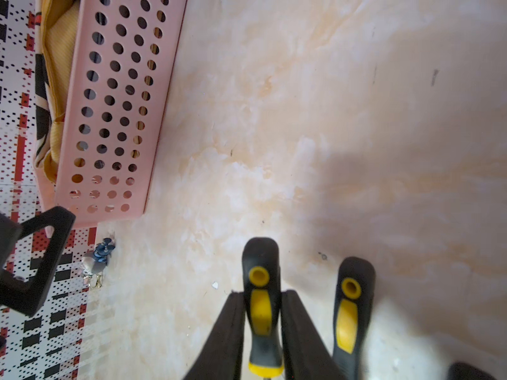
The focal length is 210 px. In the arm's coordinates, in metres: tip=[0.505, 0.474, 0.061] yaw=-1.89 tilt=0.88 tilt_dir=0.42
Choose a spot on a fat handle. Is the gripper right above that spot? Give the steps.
Fat handle: at (260, 273)
Where the gripper would land: (302, 288)
Error right in the image ≈ 0.010 m (measured in the arm's xy plane; from this camera angle, the point appears left of the landing spot)
Error up in the image ≈ 0.018 m
Image right, in the arm's axes = (cos(yaw), sin(yaw)) = (cos(-1.89), sin(-1.89)) = (-0.314, -0.949)
Image up, in the arm's axes = (-sin(yaw), cos(yaw)) = (0.949, -0.314)
Move = error right * image right + error up * image up = 0.010 * (-0.314, -0.949) + 0.018 * (0.949, -0.314) = (0.014, -0.015) m
Target = tip + move = (0.505, 0.474) + (0.014, -0.015) = (0.519, 0.459) m
Length of the move = sqrt(0.014^2 + (-0.015)^2) = 0.021 m
Lined up (within 0.02 m)? 0.021 >= 0.02, so no
